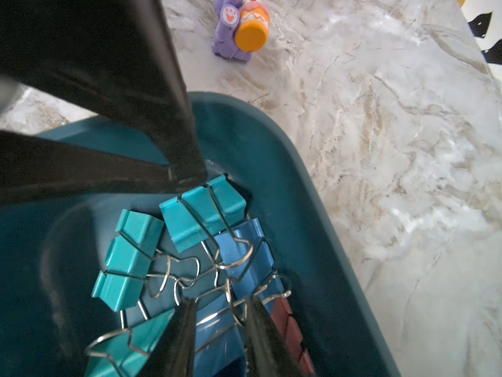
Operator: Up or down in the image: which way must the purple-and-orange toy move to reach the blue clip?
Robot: down
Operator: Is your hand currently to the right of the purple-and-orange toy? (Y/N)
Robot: N
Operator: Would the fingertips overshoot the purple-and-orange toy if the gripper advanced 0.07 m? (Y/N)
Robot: N
